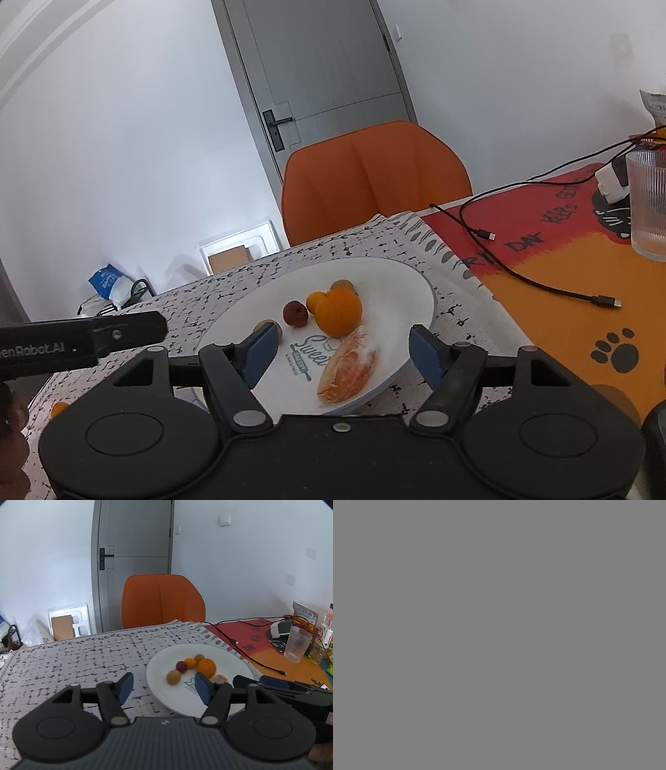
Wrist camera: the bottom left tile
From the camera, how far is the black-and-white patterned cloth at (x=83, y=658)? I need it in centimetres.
34 centimetres

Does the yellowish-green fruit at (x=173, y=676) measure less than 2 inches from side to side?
yes

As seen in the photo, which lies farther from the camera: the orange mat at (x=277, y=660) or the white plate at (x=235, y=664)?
the orange mat

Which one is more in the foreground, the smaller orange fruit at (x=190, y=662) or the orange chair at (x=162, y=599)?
the smaller orange fruit

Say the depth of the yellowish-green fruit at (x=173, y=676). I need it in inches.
11 inches

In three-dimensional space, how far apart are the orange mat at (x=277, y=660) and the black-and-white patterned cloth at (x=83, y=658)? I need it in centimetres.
55 centimetres

